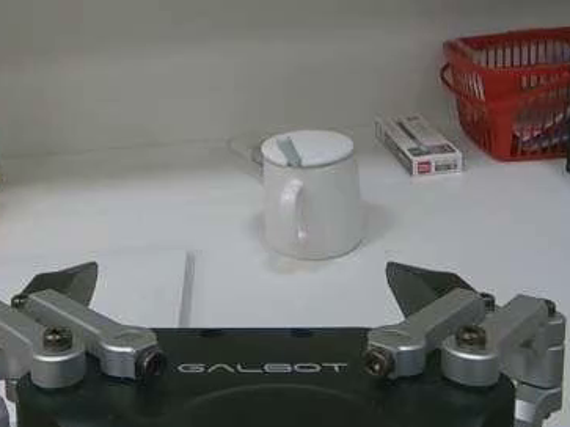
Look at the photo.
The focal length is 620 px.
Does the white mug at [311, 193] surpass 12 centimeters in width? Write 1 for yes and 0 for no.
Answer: 0
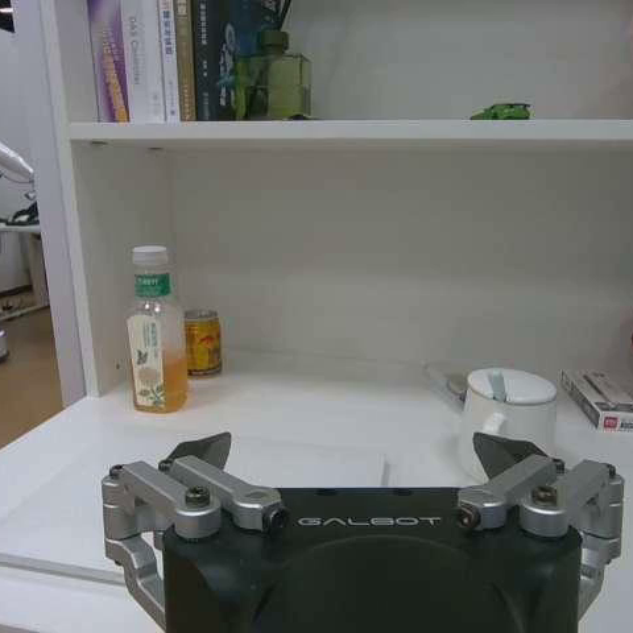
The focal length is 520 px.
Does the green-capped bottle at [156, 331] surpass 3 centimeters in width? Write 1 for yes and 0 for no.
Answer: 1
